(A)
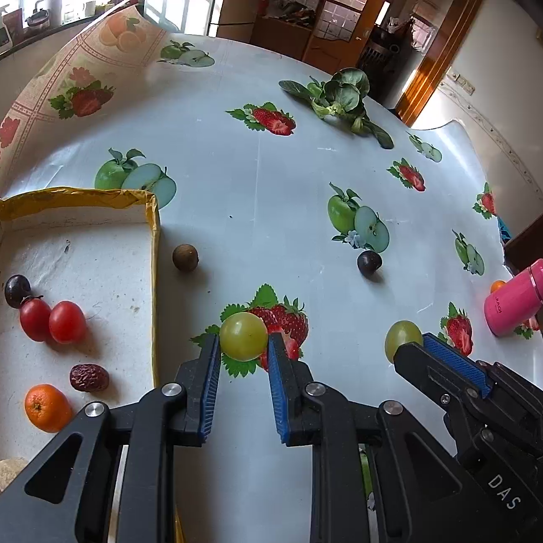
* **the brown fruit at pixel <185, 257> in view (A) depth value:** 7.7 in
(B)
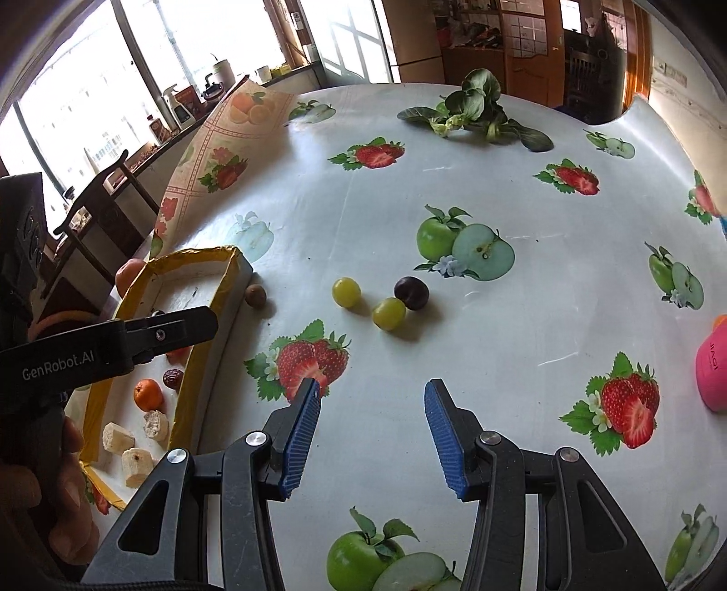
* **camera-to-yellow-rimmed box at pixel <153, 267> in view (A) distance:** 6.4 in
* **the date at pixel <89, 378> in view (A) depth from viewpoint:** 5.5 in
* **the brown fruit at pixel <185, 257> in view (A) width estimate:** 0.8 in
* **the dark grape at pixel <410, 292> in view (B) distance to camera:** 8.2 in
